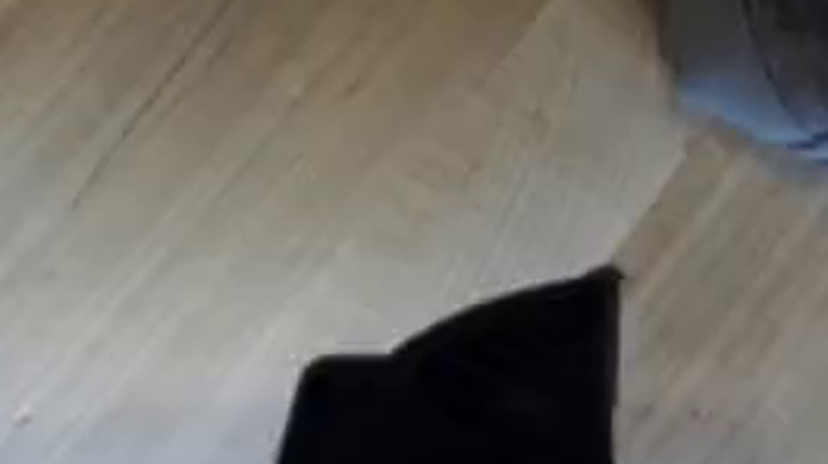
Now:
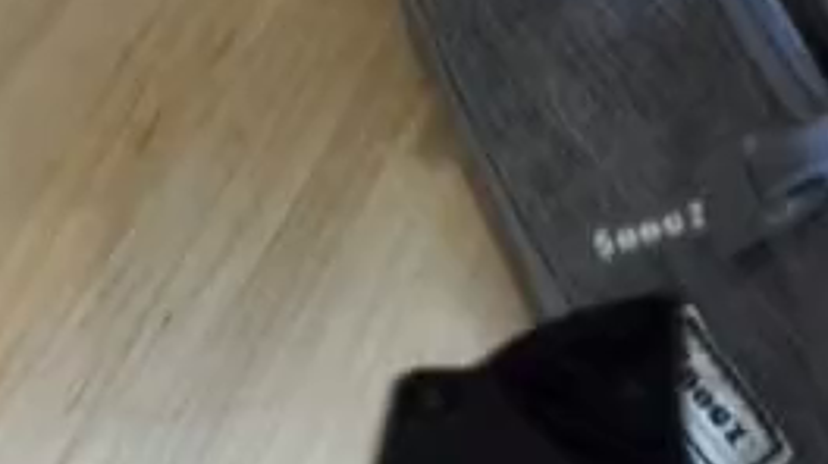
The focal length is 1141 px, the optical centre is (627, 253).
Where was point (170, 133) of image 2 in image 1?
out of view
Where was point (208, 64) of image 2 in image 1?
out of view
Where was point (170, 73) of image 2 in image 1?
out of view
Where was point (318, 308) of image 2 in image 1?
out of view
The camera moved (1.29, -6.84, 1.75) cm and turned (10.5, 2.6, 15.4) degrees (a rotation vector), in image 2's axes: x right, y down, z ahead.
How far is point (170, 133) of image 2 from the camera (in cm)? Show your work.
Match in image 1: out of view, so can't triangulate
Estimated depth ≈ 28.2 cm
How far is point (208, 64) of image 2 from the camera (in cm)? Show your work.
Match in image 1: out of view, so can't triangulate
Estimated depth ≈ 29.2 cm
